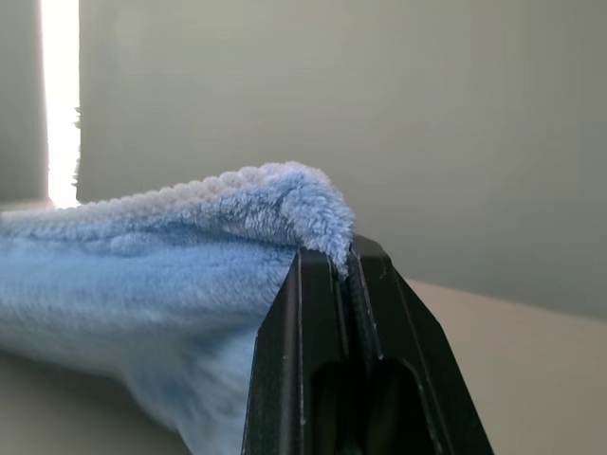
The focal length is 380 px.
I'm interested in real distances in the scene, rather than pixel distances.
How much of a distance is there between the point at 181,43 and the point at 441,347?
34.47 inches

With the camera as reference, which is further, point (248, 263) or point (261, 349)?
point (248, 263)

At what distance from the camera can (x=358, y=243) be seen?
3.39 inches

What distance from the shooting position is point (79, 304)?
4.79 inches

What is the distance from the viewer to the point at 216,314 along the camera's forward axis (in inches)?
4.13

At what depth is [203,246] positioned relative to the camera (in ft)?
0.364

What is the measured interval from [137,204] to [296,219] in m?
0.062

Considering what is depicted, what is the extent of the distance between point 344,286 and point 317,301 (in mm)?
13

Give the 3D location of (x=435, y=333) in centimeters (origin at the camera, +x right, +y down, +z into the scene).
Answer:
(2.4, 1.9, 6.6)

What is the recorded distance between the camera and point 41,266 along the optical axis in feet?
0.445

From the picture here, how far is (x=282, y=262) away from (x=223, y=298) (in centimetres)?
2.0

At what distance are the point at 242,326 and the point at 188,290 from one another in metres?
0.018

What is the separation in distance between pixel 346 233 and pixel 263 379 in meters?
0.040

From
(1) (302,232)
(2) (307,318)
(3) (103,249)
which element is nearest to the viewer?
(2) (307,318)

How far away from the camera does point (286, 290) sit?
72 millimetres

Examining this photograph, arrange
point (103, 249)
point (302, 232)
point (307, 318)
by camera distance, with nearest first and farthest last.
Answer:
point (307, 318), point (302, 232), point (103, 249)

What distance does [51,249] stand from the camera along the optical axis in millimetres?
140

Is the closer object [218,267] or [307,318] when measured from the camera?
[307,318]

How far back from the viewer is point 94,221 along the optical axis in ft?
0.429

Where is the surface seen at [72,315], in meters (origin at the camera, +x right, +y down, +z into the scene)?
(-0.076, 0.029, 0.124)

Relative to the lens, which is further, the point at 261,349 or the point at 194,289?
the point at 194,289

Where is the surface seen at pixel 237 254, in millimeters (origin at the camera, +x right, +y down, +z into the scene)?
(-17, 8, 105)

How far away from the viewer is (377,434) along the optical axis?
0.206 feet
